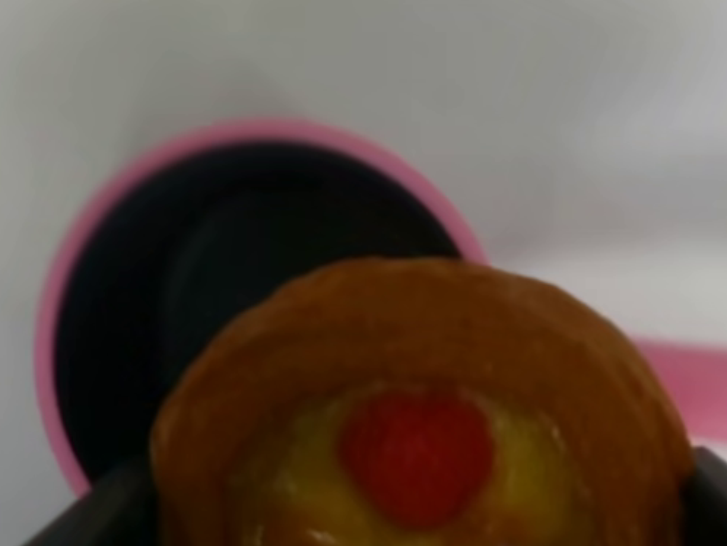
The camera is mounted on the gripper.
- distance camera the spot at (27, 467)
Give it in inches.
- approximately 8.3 in
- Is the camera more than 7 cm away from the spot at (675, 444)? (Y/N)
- Y
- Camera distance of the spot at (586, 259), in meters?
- approximately 0.201 m
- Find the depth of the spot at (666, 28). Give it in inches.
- approximately 7.9 in
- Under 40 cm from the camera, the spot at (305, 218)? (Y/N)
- Y
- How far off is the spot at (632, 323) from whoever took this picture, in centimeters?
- approximately 20.0 cm
